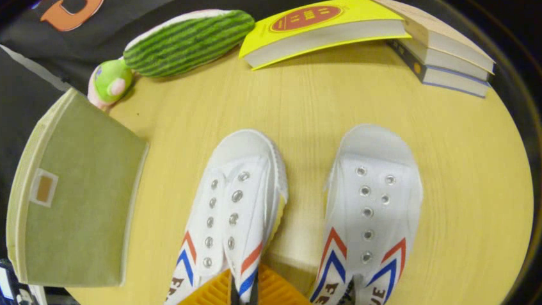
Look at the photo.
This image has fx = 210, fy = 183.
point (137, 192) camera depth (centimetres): 25.1
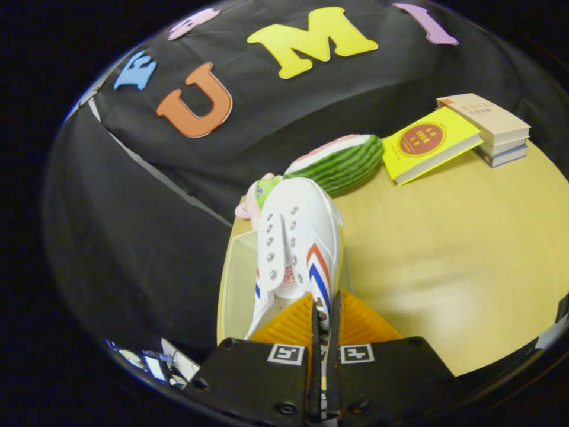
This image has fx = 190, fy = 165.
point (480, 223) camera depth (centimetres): 23.0
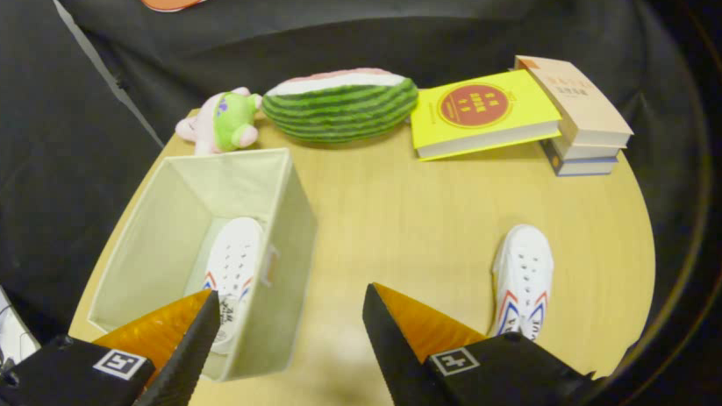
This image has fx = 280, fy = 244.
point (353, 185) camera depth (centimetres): 47.5
